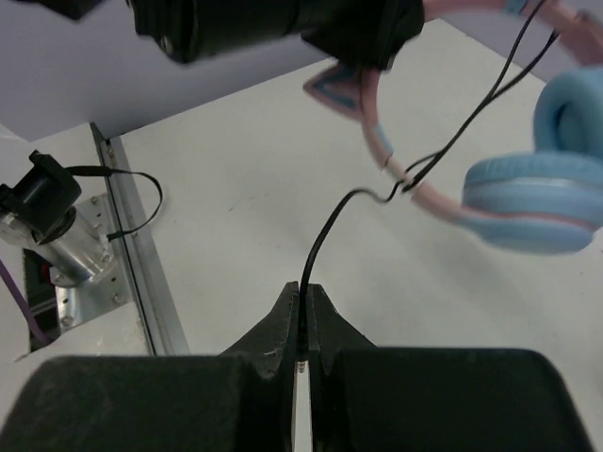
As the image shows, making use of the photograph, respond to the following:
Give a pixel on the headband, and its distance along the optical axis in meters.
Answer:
[396, 169], 0.247 meters

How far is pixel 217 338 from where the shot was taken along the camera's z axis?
1.379 ft

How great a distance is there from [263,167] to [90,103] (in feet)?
1.097

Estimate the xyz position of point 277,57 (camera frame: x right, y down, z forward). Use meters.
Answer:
(-0.056, -0.335, 0.723)

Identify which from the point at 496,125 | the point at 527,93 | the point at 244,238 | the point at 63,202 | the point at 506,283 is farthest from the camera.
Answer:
the point at 527,93

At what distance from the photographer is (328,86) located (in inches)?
9.53

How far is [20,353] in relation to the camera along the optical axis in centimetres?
42.5

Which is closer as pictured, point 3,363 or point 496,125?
point 3,363

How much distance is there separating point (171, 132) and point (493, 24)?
619mm

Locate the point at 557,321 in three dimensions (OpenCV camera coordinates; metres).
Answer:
(0.274, 0.102, 0.400)

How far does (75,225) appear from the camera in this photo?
0.429 m

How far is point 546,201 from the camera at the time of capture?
206 millimetres

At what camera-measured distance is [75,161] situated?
0.597m

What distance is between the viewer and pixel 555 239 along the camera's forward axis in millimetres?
212

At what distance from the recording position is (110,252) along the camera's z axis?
47.6cm

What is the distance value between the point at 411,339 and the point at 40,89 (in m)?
0.662

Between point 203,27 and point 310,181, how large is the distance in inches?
16.28

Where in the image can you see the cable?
(316, 246)

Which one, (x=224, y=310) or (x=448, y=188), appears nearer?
(x=224, y=310)
